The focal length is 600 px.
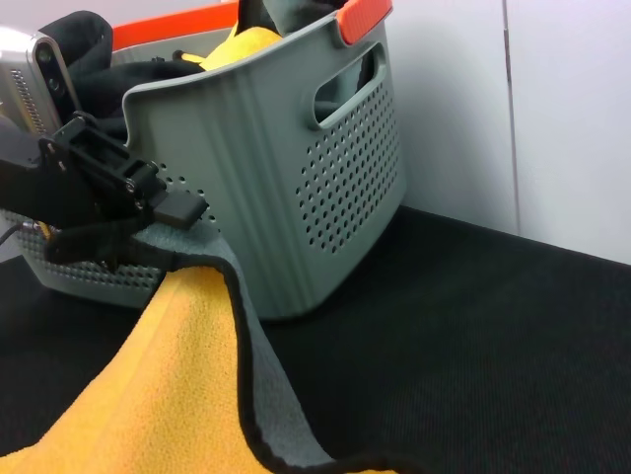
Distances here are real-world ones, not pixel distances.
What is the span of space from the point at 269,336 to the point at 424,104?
30.1 cm

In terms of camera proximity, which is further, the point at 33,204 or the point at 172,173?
the point at 172,173

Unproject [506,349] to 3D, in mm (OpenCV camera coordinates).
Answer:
(114, 68, 373)

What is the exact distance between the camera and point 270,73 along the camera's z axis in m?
0.372

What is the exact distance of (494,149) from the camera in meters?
0.562

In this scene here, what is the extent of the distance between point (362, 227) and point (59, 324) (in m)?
0.264

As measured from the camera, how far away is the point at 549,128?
0.512 meters

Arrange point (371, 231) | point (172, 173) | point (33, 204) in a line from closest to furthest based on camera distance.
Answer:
point (33, 204)
point (172, 173)
point (371, 231)

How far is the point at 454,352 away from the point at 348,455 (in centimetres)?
10.6

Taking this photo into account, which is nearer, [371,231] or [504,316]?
[504,316]

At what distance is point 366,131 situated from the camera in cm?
47.3

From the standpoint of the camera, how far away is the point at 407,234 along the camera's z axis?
55.5 centimetres

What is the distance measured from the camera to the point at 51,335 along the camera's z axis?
1.595 feet

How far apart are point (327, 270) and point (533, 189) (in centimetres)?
21.9

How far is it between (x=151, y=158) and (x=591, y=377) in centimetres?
29.8

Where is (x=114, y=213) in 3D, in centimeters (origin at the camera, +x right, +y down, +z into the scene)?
(-10.8, -1.3, 31.4)

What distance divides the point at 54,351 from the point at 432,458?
30.7cm

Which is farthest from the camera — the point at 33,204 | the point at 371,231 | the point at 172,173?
the point at 371,231

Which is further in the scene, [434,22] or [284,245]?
[434,22]

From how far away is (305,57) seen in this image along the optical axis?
0.392 metres

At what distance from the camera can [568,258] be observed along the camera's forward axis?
0.464 m

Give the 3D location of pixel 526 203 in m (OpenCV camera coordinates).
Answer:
(0.191, -0.033, 0.559)

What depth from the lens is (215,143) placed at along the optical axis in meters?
0.381
